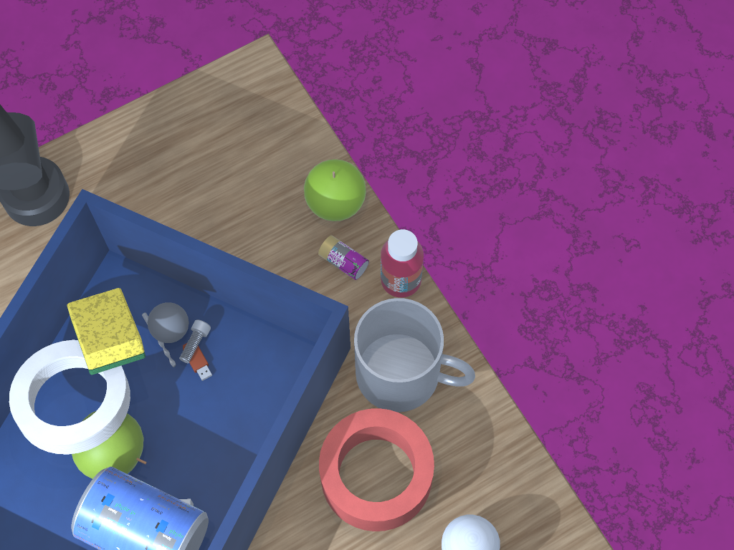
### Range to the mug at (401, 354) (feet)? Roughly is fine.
4 ft

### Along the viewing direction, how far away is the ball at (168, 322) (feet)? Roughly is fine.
4 ft

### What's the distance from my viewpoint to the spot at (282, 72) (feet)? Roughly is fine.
5 ft

